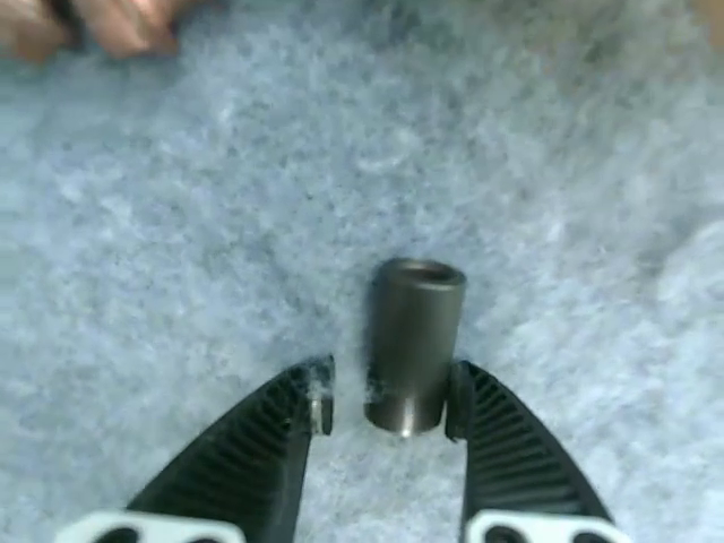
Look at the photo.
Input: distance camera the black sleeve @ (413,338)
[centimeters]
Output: ~10.4 cm
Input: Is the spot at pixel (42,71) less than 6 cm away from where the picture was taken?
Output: no
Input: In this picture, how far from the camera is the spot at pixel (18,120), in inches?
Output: ~4.0 in
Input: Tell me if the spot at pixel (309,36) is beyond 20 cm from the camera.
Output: no
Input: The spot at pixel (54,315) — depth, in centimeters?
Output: ~11.5 cm
